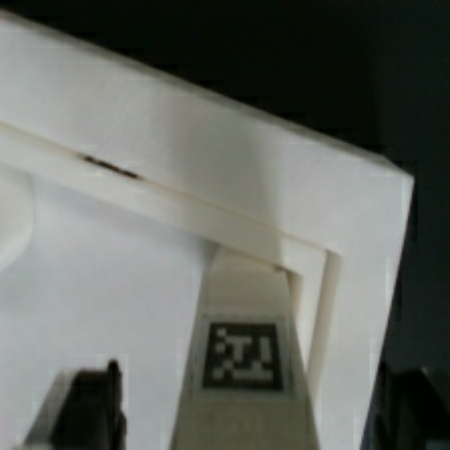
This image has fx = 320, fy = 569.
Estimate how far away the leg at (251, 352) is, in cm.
8.4
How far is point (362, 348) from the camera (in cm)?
11.7
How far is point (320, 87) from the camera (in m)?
0.131
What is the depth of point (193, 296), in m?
0.147
